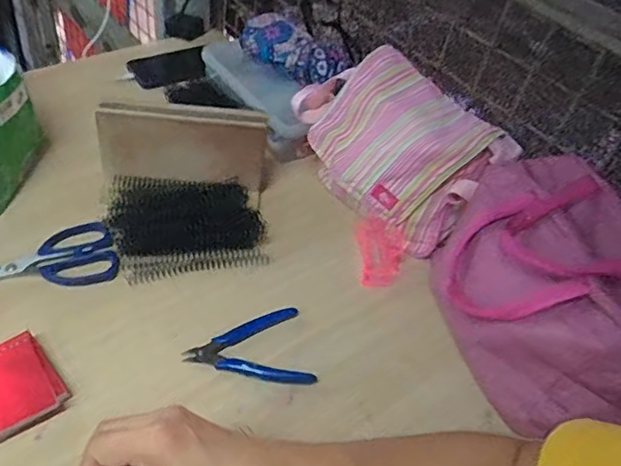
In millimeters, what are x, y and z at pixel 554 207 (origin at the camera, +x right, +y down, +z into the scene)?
(243, -26, 586)

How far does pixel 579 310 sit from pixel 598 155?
24.1 cm

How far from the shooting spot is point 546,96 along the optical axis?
649mm

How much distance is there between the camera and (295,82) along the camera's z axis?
82.3cm

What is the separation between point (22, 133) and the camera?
66.4 centimetres

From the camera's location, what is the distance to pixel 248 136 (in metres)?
0.67

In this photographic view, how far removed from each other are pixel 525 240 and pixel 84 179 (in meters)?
0.53

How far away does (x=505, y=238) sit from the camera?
52.9 cm

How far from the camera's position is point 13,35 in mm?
2384

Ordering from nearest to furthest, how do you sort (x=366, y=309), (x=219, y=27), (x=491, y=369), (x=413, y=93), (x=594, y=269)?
(x=594, y=269) → (x=491, y=369) → (x=366, y=309) → (x=413, y=93) → (x=219, y=27)

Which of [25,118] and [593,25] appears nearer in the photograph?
[593,25]

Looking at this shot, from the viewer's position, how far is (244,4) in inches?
40.44

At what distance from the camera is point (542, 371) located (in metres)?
0.54

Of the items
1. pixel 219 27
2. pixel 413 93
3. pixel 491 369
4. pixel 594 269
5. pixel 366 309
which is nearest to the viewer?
pixel 594 269

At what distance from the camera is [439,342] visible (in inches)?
24.45

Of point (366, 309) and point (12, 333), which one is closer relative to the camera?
point (12, 333)

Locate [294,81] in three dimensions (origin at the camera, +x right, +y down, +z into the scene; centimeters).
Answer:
(-2.4, -22.4, 82.3)

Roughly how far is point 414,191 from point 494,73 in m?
0.17

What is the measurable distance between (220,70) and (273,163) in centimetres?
17.1

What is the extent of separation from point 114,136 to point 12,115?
4.52 inches

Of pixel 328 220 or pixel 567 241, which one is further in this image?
pixel 328 220

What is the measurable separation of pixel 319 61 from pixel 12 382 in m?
0.57

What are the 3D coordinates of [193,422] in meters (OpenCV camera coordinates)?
(-0.072, 0.115, 0.341)
